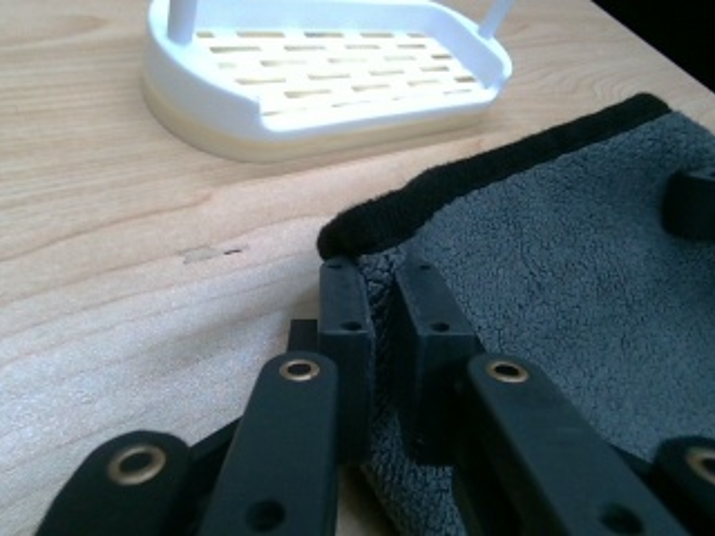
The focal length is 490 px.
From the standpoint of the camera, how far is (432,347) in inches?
3.02

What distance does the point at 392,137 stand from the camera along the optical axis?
0.196 metres

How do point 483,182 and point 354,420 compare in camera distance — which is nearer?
point 354,420

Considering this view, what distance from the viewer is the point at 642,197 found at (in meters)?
0.168

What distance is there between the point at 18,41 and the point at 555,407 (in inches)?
7.50

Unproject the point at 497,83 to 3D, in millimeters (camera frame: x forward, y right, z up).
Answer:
(225, 63, 84)

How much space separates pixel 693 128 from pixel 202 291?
16.6 cm

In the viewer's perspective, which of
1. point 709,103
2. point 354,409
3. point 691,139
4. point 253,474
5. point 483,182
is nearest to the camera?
point 253,474

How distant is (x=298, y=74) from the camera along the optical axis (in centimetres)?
18.3

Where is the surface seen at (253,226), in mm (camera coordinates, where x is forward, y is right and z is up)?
(145, -31, 12)

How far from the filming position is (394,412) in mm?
93

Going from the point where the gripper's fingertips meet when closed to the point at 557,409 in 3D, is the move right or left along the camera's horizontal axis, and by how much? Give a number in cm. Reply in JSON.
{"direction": "right", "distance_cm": 2.3}

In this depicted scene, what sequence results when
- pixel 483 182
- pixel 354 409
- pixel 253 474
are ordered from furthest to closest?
pixel 483 182, pixel 354 409, pixel 253 474

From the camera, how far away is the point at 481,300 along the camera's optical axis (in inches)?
5.10

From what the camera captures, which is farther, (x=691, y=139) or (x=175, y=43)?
(x=691, y=139)

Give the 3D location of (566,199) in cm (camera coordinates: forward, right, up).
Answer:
(15.5, 6.5, 2.1)

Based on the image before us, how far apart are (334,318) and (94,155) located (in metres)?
0.102

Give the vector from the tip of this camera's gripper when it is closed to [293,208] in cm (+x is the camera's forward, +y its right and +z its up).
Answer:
(4.2, -2.3, 2.7)

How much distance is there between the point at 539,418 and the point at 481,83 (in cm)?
20.6

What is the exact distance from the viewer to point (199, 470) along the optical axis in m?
0.060

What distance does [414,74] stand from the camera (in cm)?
21.8

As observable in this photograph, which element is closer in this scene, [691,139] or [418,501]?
[418,501]

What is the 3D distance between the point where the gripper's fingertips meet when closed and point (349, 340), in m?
0.037

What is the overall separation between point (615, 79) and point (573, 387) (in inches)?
11.92

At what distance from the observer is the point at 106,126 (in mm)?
146

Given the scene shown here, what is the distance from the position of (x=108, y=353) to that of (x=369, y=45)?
175 millimetres

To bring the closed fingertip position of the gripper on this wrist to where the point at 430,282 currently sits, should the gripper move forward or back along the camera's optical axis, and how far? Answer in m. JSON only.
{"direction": "back", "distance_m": 0.022}
